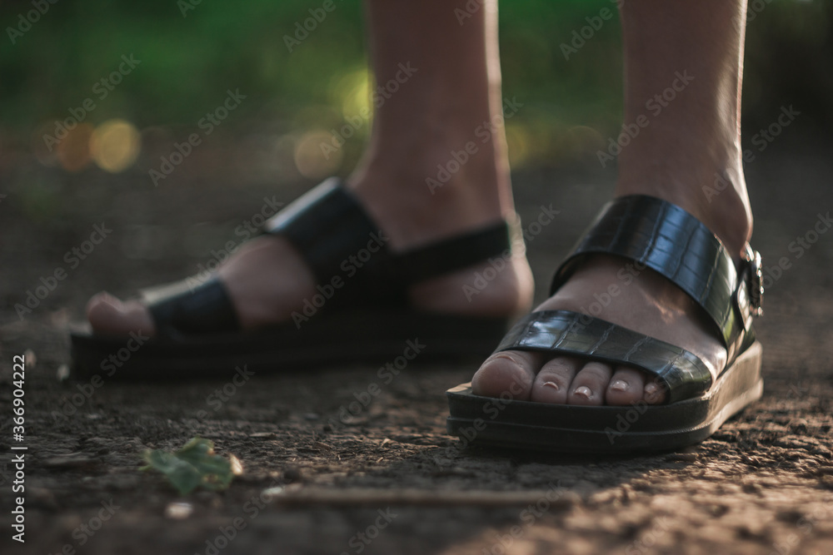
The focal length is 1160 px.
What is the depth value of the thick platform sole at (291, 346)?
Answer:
about 67.8 centimetres
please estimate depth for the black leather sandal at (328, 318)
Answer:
about 68.6 centimetres
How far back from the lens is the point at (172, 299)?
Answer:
about 66.1 centimetres
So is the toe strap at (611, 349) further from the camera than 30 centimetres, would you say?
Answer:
yes
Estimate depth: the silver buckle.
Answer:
about 56.6 centimetres
